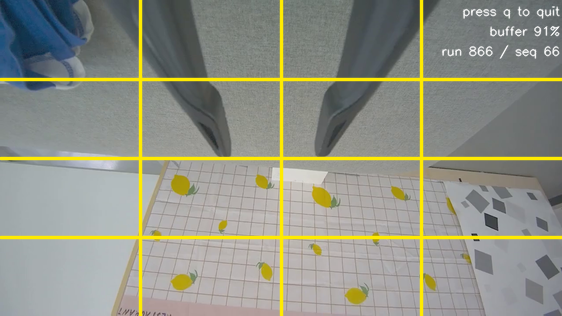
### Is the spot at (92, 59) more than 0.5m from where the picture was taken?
No

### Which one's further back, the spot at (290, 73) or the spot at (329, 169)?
The spot at (329, 169)

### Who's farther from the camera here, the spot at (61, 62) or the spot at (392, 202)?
The spot at (392, 202)

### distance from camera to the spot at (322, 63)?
0.209m

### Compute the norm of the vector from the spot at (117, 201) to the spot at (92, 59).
1.017m

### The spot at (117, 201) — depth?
0.996m

